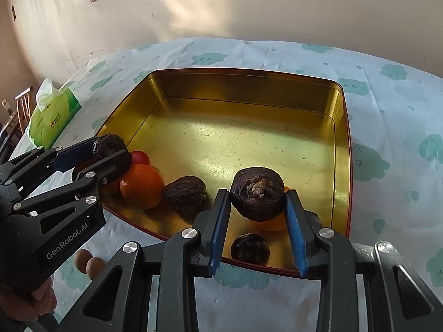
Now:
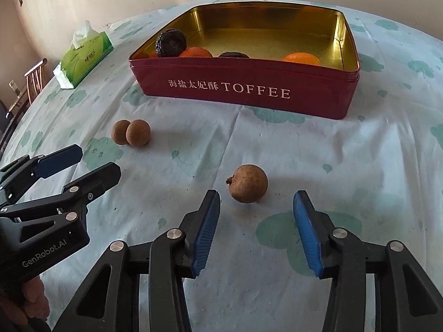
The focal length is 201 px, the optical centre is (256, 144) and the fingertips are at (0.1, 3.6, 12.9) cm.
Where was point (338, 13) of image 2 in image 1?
[335, 86]
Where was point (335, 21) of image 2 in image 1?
[331, 96]
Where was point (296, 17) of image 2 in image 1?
[282, 89]
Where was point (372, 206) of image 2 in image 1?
out of view
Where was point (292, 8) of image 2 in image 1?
[277, 78]
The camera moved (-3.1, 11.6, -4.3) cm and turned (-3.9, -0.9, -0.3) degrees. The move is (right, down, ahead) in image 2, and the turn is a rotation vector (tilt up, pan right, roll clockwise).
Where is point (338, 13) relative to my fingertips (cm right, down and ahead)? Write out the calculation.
In image 1: (335, 86)
Lens distortion: too large to triangulate
Estimated depth ≈ 22.1 cm
Right of the camera ≈ 11.6 cm
Down from the camera ≈ -18.3 cm
Offset = (right, down, depth) - fingertips = (11.6, -18.3, 22.1) - (0.1, 3.6, 12.9) = (11.5, -21.9, 9.2) cm
Between the fingers? no
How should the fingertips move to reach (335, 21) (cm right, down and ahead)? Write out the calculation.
In image 1: (331, 96)
Lens distortion: too large to triangulate
Estimated depth ≈ 23.4 cm
Right of the camera ≈ 11.5 cm
Down from the camera ≈ -17.7 cm
Offset = (right, down, depth) - fingertips = (11.5, -17.7, 23.4) - (0.1, 3.6, 12.9) = (11.4, -21.3, 10.5) cm
Between the fingers? no
